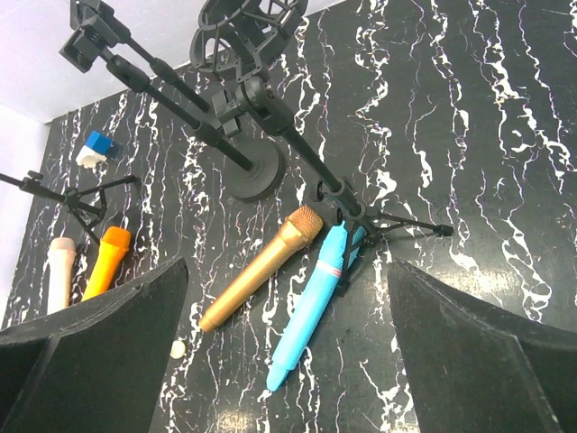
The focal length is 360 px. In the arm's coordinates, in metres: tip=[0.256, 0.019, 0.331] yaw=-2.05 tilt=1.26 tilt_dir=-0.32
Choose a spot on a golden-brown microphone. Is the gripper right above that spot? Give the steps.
Golden-brown microphone: at (303, 225)
Going straight down, the gripper lands at: (404, 322)
Error right in the picture: about -0.109 m
Error up in the picture: about 0.124 m
Picture right, in the arm's axes = (cos(yaw), sin(yaw)) = (cos(-2.05), sin(-2.05)) = (-0.461, -0.887)
Picture up, in the arm's axes = (-sin(yaw), cos(yaw)) = (0.887, -0.461)
Move = error right * picture right + error up * picture up = -0.109 * (-0.461, -0.887) + 0.124 * (0.887, -0.461) = (0.160, 0.040) m
Goal = tip + move = (0.256, 0.019) + (0.160, 0.040) = (0.416, 0.059) m
Distance to move = sqrt(0.160^2 + 0.040^2) = 0.165 m
Lined up (within 0.02 m)? 0.165 >= 0.02, so no
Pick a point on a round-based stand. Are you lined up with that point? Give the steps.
Round-based stand: at (251, 185)
Going straight down, the gripper lands at: (404, 322)
Error right in the picture: about -0.209 m
Error up in the picture: about 0.213 m
Picture right, in the arm's axes = (cos(yaw), sin(yaw)) = (cos(-2.05), sin(-2.05)) = (-0.461, -0.887)
Picture up, in the arm's axes = (-sin(yaw), cos(yaw)) = (0.887, -0.461)
Move = error right * picture right + error up * picture up = -0.209 * (-0.461, -0.887) + 0.213 * (0.887, -0.461) = (0.285, 0.087) m
Goal = tip + move = (0.256, 0.019) + (0.285, 0.087) = (0.541, 0.106) m
Distance to move = sqrt(0.285^2 + 0.087^2) = 0.298 m
Lined up (within 0.02 m)? 0.298 >= 0.02, so no
